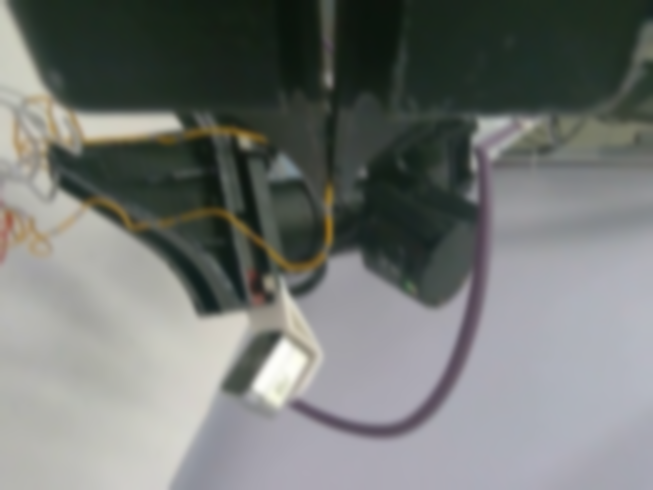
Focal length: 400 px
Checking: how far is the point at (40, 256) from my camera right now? 32.8 centimetres
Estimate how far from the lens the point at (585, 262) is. 58.2 centimetres
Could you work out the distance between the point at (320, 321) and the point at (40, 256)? 42.3 centimetres
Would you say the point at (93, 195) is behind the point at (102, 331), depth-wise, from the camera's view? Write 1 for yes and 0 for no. 0
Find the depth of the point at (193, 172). 21.7 centimetres
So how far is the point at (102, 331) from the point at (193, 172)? 25.4 centimetres
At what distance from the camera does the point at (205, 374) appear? 52.3 centimetres
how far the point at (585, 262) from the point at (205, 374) 56.3 centimetres
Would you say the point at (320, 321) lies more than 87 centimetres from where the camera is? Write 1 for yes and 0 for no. 0
